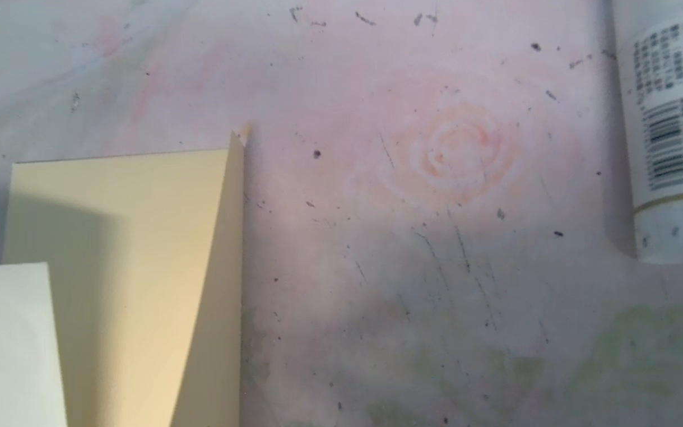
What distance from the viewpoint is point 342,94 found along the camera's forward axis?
0.558 ft

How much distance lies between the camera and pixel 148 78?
7.00 inches

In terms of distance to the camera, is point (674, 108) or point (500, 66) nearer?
point (674, 108)

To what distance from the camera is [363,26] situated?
179mm

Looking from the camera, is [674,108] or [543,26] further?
[543,26]

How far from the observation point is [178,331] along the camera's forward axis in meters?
0.143

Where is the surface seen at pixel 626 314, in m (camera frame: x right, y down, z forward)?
(0.100, 0.034, 0.140)

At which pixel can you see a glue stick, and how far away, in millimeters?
[678, 100], 137 millimeters

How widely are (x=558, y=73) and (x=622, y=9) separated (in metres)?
0.025

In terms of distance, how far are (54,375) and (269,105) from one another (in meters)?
0.127

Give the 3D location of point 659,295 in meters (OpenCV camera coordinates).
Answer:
(0.111, 0.028, 0.142)

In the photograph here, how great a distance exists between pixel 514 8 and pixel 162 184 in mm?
162

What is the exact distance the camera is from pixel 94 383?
0.452 feet

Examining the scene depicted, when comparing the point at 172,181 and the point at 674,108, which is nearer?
the point at 674,108

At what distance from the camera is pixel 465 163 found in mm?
159

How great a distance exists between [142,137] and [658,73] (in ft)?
0.638

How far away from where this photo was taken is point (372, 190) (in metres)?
0.157

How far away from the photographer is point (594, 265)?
0.477ft
